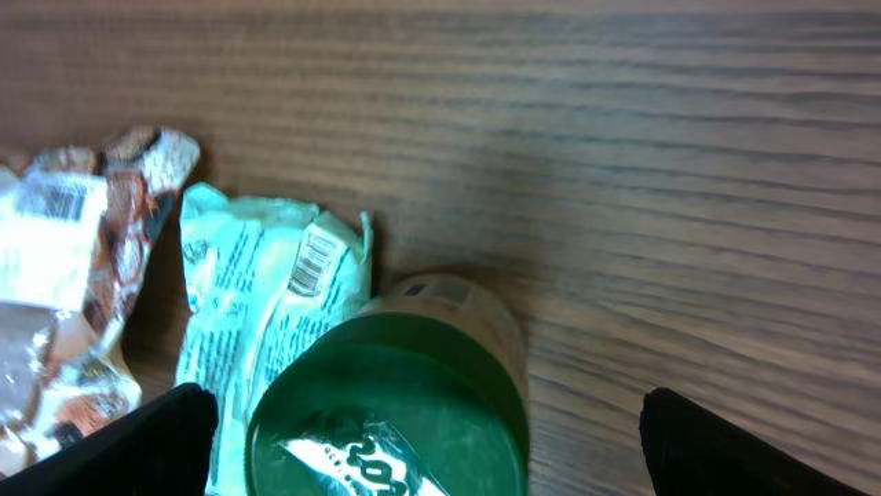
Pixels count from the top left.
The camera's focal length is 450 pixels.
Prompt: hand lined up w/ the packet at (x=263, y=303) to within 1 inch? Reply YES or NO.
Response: NO.

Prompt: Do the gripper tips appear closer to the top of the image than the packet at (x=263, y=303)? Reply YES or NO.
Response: NO.

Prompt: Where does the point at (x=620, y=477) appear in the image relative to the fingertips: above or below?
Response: Below.

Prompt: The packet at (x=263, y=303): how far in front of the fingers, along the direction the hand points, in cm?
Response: 6.7 centimetres.

